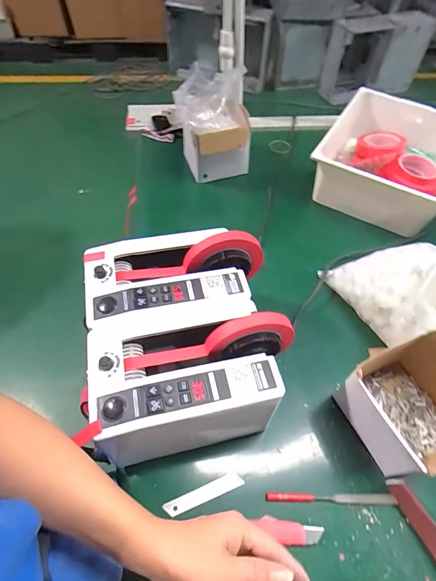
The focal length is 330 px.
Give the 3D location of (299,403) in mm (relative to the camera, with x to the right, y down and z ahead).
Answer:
(124, 173, 496)

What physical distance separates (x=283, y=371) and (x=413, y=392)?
0.196 m

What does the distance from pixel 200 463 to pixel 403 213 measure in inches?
23.39

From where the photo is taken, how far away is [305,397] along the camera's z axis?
0.502 meters

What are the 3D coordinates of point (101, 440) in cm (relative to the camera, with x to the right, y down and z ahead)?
(-11.6, 15.0, 33.4)

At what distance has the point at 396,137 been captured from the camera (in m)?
0.828

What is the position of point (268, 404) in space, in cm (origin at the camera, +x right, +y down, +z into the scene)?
(5.7, 12.7, 36.3)

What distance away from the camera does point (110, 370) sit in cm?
37.4

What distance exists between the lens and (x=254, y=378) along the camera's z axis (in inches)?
14.53

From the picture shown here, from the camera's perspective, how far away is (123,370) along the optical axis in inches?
14.92

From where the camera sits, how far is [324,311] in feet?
1.930

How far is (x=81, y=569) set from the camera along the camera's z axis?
0.979 feet

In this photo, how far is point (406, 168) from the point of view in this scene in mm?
708

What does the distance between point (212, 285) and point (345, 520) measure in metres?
0.345

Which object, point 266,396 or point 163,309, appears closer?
point 266,396

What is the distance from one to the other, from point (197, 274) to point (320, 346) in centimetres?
25.0

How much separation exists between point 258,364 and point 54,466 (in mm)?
216

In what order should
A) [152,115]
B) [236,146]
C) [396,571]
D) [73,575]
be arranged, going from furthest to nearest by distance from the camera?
[152,115] > [236,146] > [396,571] > [73,575]

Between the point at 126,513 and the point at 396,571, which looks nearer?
the point at 126,513

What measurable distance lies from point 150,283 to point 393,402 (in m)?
0.394

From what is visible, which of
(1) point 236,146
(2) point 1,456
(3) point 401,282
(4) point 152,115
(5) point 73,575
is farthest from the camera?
(4) point 152,115

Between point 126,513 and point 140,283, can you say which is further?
point 140,283

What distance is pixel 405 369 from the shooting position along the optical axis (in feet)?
1.675
